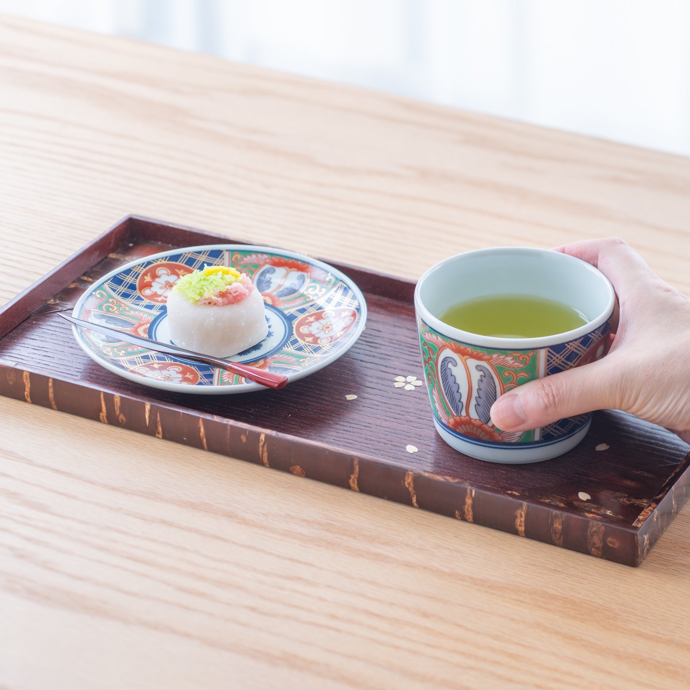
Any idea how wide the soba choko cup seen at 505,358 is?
88 mm
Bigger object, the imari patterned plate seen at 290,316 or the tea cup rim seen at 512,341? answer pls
the imari patterned plate
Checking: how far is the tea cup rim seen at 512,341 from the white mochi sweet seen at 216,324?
145 mm
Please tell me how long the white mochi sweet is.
45 mm
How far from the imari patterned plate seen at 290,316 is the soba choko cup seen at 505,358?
145 mm
